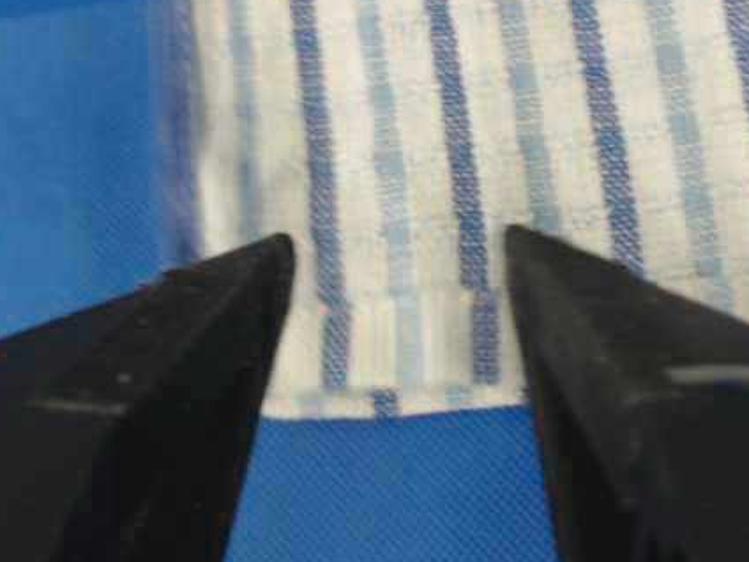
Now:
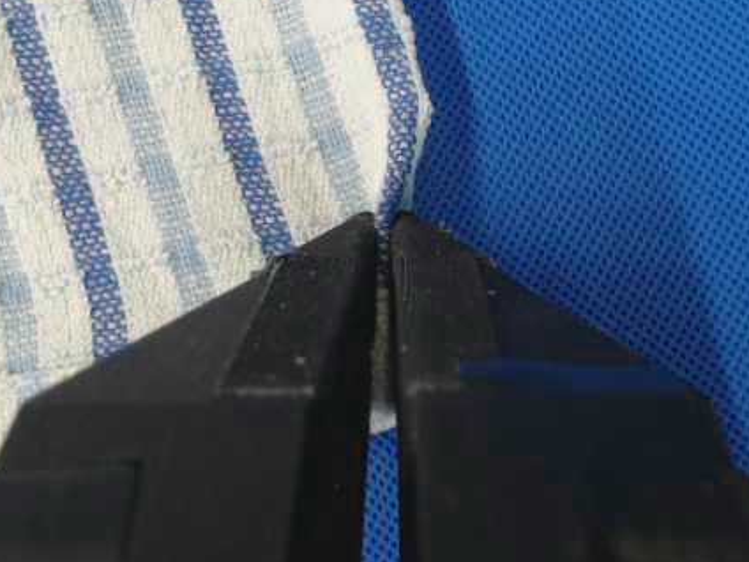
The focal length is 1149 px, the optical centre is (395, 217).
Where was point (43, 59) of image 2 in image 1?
[599, 25]
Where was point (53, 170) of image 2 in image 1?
[595, 123]
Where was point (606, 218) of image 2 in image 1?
out of view
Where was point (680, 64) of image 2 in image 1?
out of view
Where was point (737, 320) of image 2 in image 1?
out of view
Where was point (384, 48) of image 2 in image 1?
out of view
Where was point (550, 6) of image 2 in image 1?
out of view
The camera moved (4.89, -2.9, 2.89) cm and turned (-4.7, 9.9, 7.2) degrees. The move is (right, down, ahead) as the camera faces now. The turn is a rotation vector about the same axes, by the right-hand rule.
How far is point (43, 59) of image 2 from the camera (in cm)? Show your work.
In image 1: (599, 25)
Lens distortion: small
Without the rotation = (599, 25) rotated by (4.7, -9.9, -7.2) degrees = (369, -82)
Parallax in x = 369 - 43 = 326 px
Pixels from centre = 369 - 395 = -26 px
Depth = (focal length * move right - pixels from centre * move ahead) / parallax = (1149 * 4.89 - (-26) * 2.89) / 326 = (5618.61 - (-75.14)) / 326 = 5693.75 / 326 = 17.5 cm
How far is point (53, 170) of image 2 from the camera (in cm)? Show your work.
In image 1: (595, 123)
Lens distortion: small
Without the rotation = (595, 123) rotated by (4.7, -9.9, -7.2) degrees = (377, 17)
Parallax in x = 377 - 53 = 324 px
Pixels from centre = 377 - 395 = -18 px
Depth = (focal length * move right - pixels from centre * move ahead) / parallax = (1149 * 4.89 - (-18) * 2.89) / 324 = (5618.61 - (-52.02)) / 324 = 5670.63 / 324 = 17.5 cm
